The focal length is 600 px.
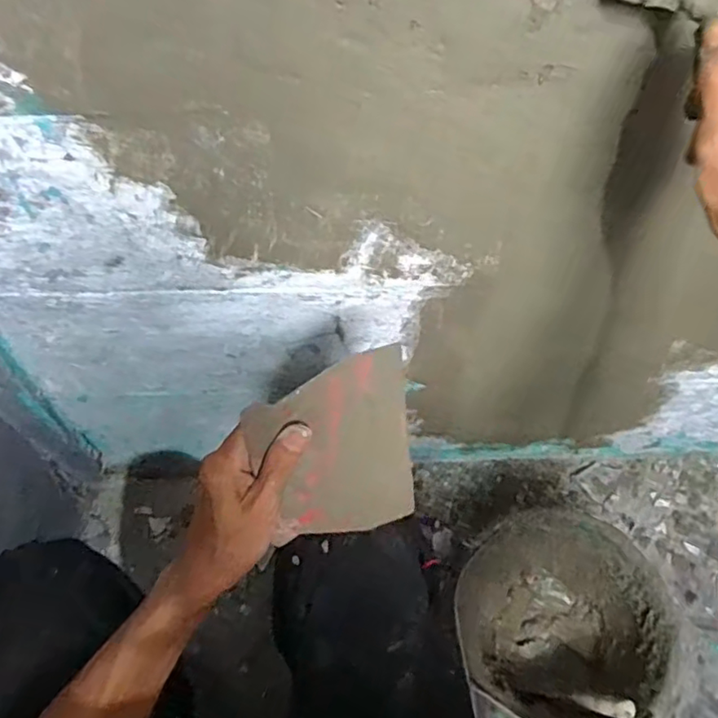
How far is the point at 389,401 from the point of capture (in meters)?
0.48

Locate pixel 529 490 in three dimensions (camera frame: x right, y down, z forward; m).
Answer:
(0.287, 0.221, 0.994)

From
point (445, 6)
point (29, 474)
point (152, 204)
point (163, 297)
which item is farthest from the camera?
point (29, 474)

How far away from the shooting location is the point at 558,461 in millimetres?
1015

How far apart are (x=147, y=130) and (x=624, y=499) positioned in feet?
2.88

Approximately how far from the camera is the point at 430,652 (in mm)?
506

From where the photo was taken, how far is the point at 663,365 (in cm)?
76.0

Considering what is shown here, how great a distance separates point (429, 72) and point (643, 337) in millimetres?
462

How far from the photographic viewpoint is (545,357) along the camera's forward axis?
766 millimetres

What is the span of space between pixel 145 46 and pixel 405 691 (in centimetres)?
52.7

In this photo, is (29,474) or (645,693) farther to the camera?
(29,474)

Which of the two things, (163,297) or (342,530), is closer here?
(342,530)

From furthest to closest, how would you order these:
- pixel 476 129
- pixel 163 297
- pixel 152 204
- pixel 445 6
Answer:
pixel 163 297 > pixel 152 204 > pixel 476 129 > pixel 445 6

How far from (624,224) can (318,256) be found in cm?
29.6

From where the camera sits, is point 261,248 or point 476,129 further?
point 261,248

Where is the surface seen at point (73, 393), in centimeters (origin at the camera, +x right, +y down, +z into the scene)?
(-37.6, 4.5, 80.3)

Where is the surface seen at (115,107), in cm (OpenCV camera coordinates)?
(-18.0, -18.6, 45.1)

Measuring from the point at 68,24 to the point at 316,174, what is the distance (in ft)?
0.65

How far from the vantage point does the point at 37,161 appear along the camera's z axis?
49.4 centimetres

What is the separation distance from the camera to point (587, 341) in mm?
739

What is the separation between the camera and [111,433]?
913 millimetres

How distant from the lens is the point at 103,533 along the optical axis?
98.0 cm

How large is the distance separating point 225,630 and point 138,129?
712mm
